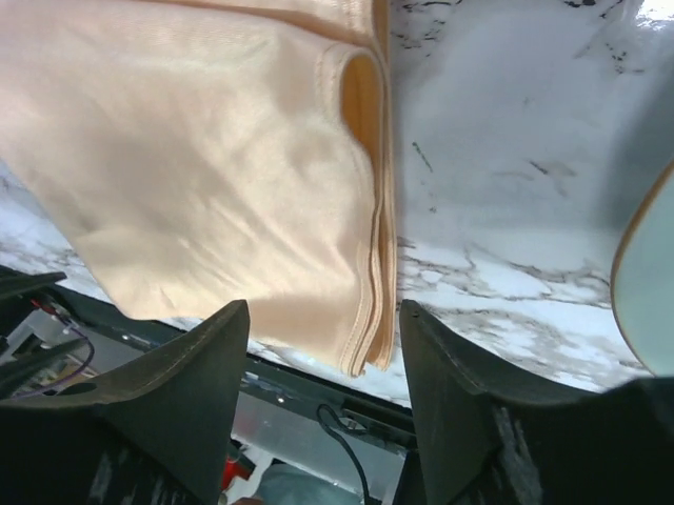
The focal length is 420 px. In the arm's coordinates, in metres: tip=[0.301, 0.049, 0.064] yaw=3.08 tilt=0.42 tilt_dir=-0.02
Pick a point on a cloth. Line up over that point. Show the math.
Cloth: at (200, 141)
Spot straight below the gripper: (367, 225)
Offset right in the picture: about -0.081 m
Offset up in the picture: about 0.018 m
Picture right, in the arm's axes = (cos(yaw), sin(yaw)) = (cos(3.08), sin(3.08)) = (-0.998, 0.062)
Picture up, in the arm's axes = (-sin(yaw), cos(yaw)) = (-0.062, -0.998)
Move = offset right * picture right + offset up * picture up = -0.081 * (-0.998, 0.062) + 0.018 * (-0.062, -0.998) = (0.080, -0.023) m
Target = tip + move = (0.301, 0.049) + (0.080, -0.023) = (0.381, 0.026) m
Length of the move = sqrt(0.080^2 + (-0.023)^2) = 0.083 m
Lined up before the move (within 0.02 m)? 0.083 >= 0.02, so no
